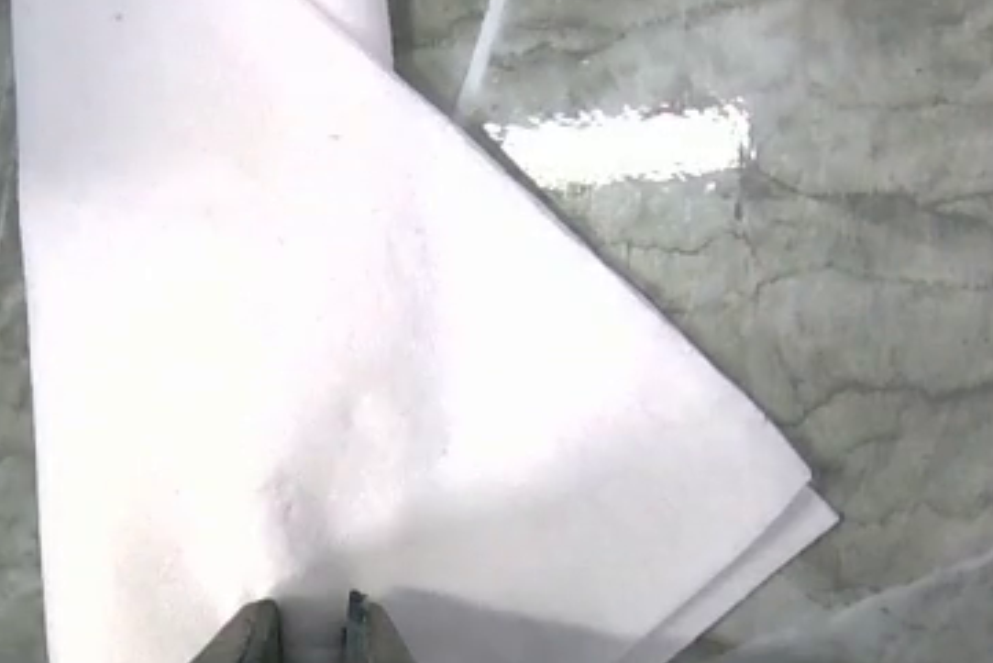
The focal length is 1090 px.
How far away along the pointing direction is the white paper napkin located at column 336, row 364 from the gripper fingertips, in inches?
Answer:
1.0 in.
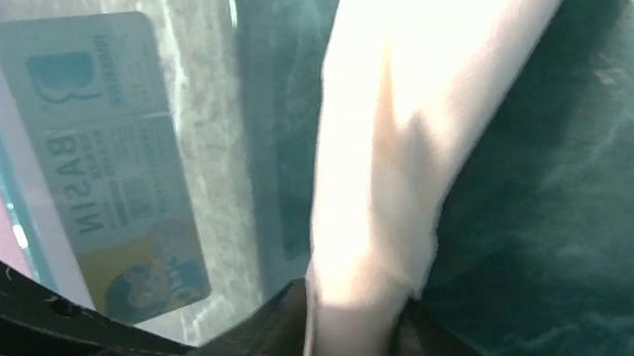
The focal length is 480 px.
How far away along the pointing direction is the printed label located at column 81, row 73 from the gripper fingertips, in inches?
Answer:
2.3 in.
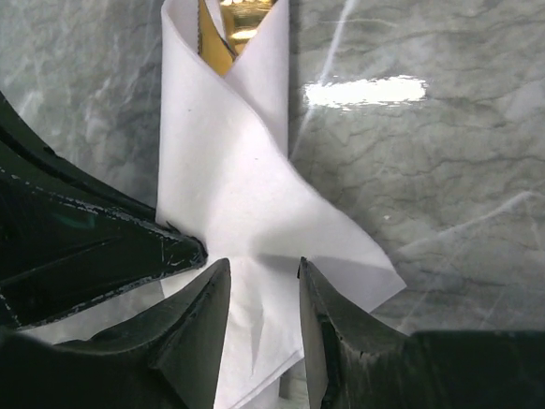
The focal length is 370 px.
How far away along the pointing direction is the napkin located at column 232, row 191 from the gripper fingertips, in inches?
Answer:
1.2 in.
